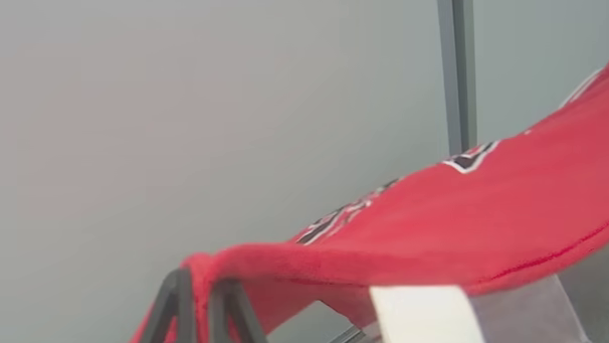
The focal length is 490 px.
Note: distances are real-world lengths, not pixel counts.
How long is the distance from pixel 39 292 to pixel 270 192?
27.6 centimetres

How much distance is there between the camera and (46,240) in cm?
42.8

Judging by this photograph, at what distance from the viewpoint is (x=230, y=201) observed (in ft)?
1.82

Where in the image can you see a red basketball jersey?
(521, 217)

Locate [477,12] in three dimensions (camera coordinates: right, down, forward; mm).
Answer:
(220, -204, 716)

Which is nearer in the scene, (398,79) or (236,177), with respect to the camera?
(236,177)

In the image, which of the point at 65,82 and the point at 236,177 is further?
the point at 236,177

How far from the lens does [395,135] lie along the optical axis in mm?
697

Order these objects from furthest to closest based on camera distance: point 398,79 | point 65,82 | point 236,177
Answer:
point 398,79, point 236,177, point 65,82

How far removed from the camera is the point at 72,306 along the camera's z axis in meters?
0.46

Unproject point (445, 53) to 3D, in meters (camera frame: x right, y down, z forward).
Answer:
(0.180, -0.151, 0.711)

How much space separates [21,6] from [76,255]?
22.9cm

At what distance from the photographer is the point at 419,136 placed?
0.73 m

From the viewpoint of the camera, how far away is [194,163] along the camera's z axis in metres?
0.51

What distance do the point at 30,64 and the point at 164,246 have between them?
8.88 inches

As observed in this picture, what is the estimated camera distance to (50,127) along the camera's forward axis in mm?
408

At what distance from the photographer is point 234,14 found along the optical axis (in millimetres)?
499

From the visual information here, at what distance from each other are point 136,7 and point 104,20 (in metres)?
0.03
